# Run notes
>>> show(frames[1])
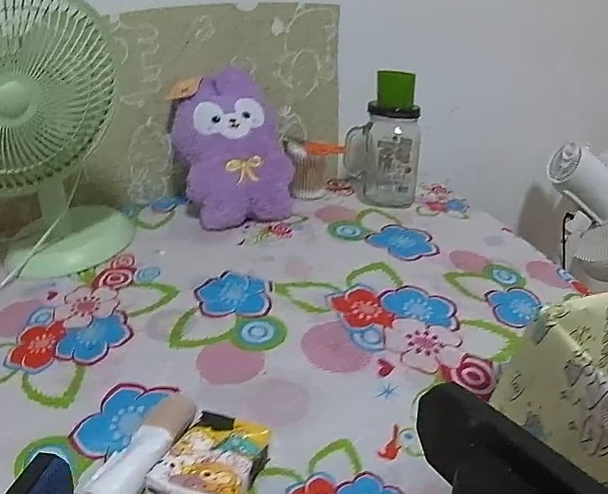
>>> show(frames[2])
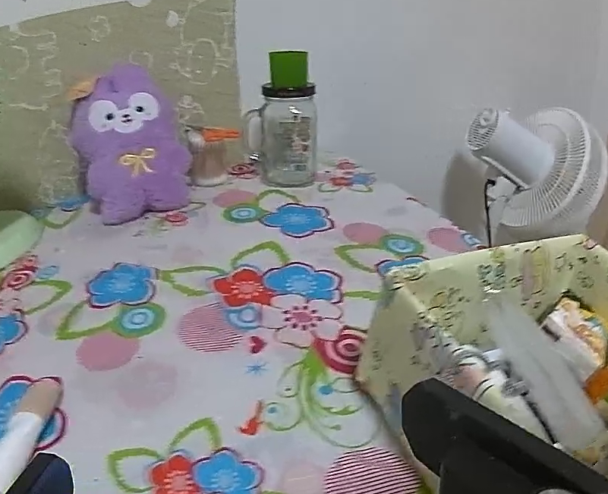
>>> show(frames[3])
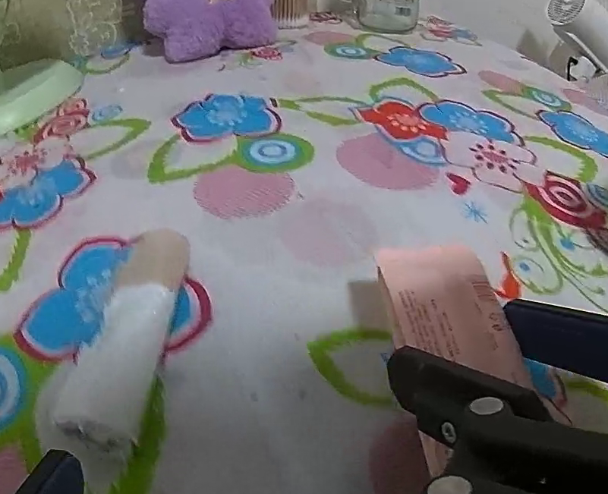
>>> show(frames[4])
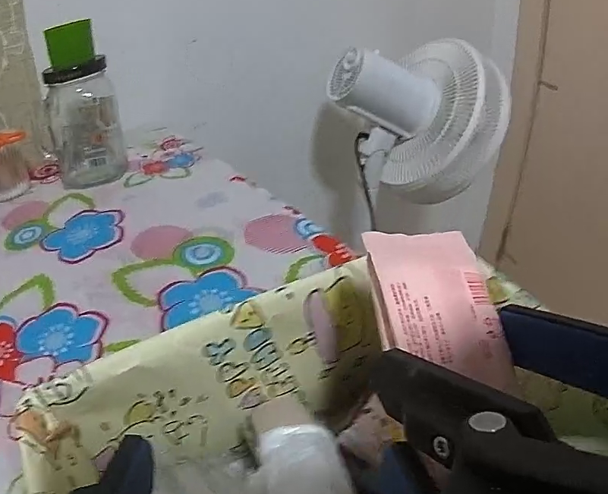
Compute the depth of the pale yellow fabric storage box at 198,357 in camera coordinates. Depth: 0.163 meters.
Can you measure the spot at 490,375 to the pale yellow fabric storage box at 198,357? Best guess: 0.101 meters.
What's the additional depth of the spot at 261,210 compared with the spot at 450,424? I'd say 0.349 meters.
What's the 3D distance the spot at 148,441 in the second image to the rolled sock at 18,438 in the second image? Just about 0.091 meters.
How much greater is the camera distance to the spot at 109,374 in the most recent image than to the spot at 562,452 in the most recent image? It's 0.083 meters farther away.
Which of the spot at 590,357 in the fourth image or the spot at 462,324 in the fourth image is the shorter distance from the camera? Closer: the spot at 590,357 in the fourth image
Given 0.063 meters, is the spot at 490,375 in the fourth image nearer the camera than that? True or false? False.
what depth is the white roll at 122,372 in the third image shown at Around 0.146 meters.
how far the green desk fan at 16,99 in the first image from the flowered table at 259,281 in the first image ~0.298 meters
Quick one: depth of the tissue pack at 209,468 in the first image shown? Approximately 0.228 meters.
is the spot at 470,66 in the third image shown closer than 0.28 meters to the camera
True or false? False.
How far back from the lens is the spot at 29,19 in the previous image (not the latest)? Approximately 0.439 meters.
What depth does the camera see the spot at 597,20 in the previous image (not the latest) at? It's about 0.609 meters away.
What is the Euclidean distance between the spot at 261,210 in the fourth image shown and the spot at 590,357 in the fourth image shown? Around 0.354 meters.
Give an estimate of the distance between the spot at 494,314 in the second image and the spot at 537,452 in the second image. Around 0.198 meters, point to point.
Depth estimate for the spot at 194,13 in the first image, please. Somewhere near 0.588 meters.
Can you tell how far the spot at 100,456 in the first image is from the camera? Roughly 0.267 meters.
